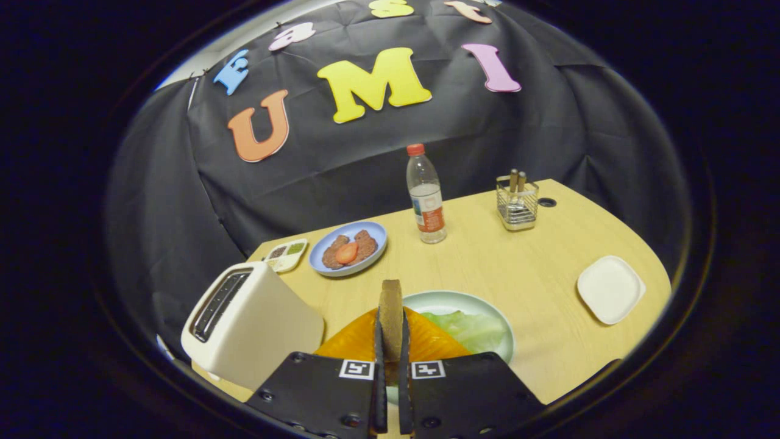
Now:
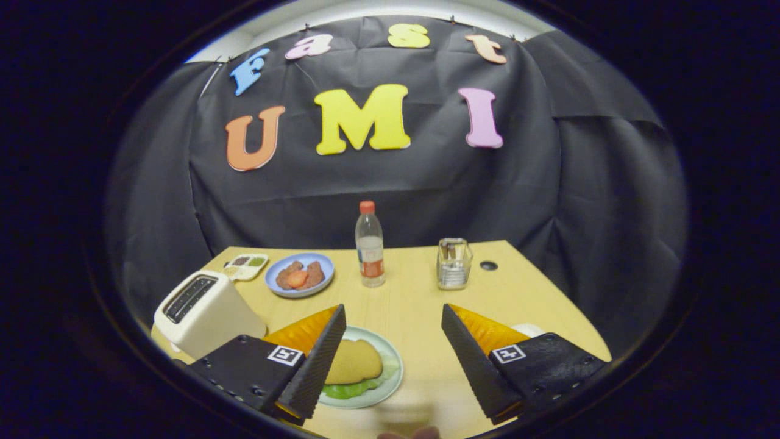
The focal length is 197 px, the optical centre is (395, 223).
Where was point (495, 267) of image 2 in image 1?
[553, 203]
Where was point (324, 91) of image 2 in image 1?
[326, 66]
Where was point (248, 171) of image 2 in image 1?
[264, 160]
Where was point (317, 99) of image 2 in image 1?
[320, 73]
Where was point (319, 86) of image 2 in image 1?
[318, 63]
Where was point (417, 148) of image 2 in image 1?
[440, 99]
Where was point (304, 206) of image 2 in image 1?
[335, 178]
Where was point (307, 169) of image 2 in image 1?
[328, 140]
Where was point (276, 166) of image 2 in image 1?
[294, 146]
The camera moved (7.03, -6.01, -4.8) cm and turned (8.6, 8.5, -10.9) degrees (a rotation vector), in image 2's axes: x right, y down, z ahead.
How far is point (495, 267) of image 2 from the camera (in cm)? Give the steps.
In image 1: (553, 203)
Lens distortion: too large to triangulate
Depth ≈ 50.4 cm
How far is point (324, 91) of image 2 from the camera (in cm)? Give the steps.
In image 1: (326, 66)
Lens distortion: too large to triangulate
Depth ≈ 58.0 cm
